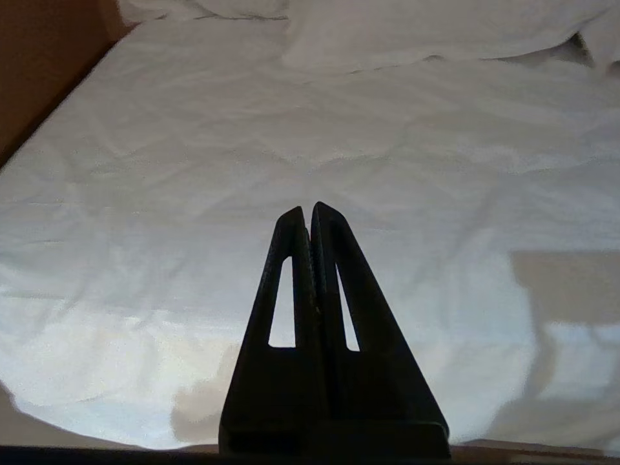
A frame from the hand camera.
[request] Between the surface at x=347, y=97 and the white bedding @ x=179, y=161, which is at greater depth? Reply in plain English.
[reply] Between the white bedding @ x=179, y=161 and the surface at x=347, y=97, the one that lies farther from the camera is the surface at x=347, y=97.
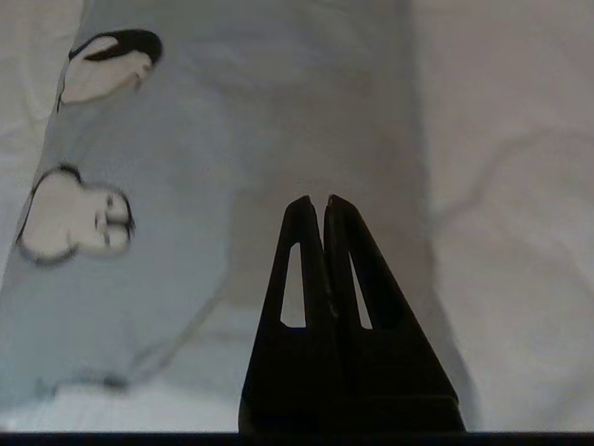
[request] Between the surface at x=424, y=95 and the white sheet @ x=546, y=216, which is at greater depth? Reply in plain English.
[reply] Between the white sheet @ x=546, y=216 and the surface at x=424, y=95, the one that lies farther from the camera is the surface at x=424, y=95.
